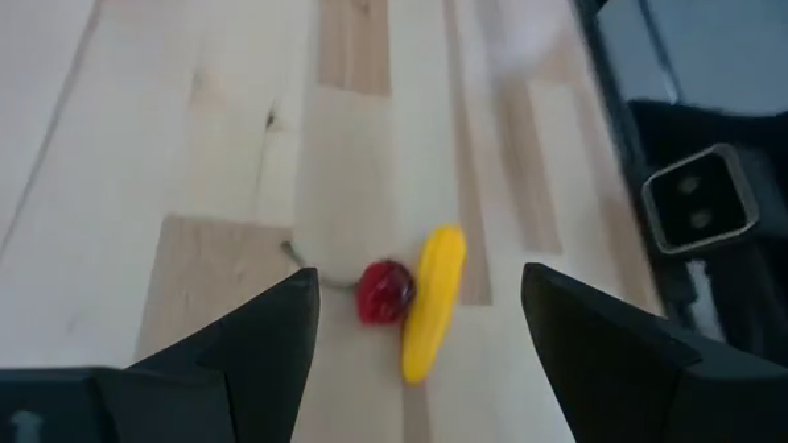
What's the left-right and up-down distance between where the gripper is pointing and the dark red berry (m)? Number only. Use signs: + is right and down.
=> (-0.008, +0.025)
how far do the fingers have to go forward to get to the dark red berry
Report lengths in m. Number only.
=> 0.037
